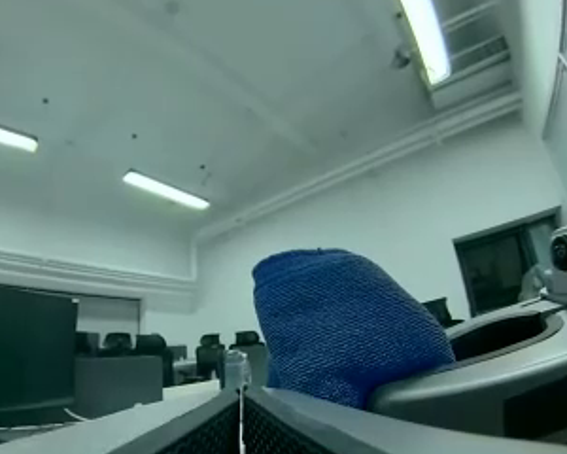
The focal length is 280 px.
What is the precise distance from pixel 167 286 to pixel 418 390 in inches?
172.56

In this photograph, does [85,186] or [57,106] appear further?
[85,186]

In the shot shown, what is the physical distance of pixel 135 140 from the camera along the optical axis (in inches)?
118.97

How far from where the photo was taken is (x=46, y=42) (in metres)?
1.707

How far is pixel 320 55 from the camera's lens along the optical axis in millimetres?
2570

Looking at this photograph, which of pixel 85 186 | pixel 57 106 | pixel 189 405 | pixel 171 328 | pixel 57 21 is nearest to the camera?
pixel 189 405

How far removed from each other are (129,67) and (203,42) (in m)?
0.716

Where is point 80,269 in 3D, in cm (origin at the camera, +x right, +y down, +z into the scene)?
(-251.0, 51.0, 297.1)

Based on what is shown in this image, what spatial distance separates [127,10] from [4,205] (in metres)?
2.650

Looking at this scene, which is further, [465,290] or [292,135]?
[292,135]

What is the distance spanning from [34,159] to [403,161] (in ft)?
14.619

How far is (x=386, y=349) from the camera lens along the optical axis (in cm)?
12.3

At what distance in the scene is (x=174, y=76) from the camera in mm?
2433

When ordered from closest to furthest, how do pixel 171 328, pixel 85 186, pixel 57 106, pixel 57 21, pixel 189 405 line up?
pixel 189 405, pixel 57 21, pixel 57 106, pixel 85 186, pixel 171 328

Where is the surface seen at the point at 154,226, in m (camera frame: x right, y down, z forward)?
(-1.941, -0.032, 4.019)

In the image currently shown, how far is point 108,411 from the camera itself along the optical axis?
80.5 centimetres

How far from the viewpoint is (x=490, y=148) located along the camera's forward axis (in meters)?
2.778

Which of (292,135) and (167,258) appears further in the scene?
(167,258)

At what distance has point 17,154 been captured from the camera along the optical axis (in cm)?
251.9

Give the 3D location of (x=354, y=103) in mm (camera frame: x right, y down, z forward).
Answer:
(828, -1403, 3177)

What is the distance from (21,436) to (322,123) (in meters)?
3.656

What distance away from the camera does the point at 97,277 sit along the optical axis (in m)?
3.189

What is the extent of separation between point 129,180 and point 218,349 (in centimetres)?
236.7
